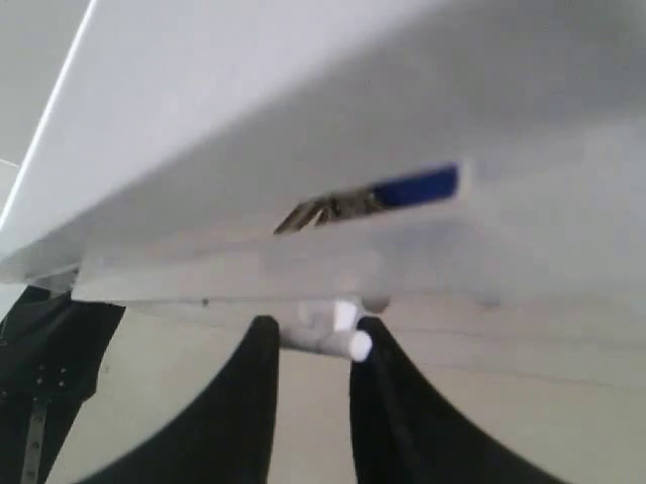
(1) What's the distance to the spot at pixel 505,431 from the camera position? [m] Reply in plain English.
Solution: It's roughly 0.260 metres from the lens.
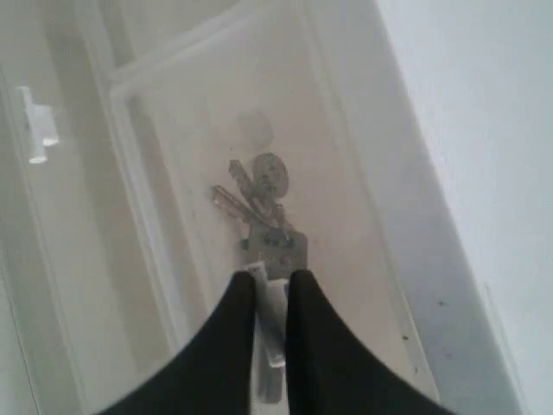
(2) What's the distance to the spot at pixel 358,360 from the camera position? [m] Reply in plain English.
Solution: It's roughly 0.076 metres from the lens.
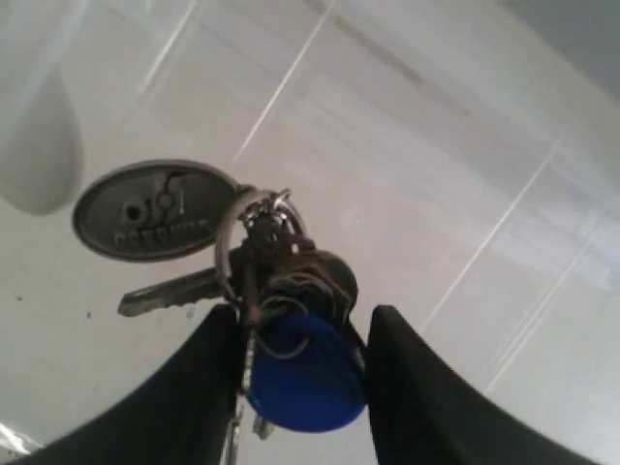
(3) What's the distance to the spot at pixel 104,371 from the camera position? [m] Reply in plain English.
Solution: It's roughly 0.234 metres from the lens.
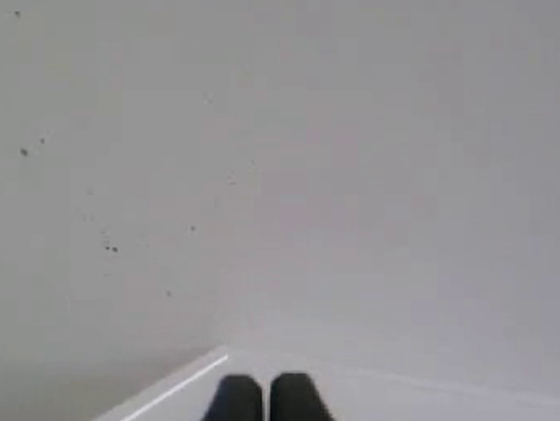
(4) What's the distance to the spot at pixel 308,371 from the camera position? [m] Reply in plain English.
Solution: It's roughly 0.717 metres from the lens.
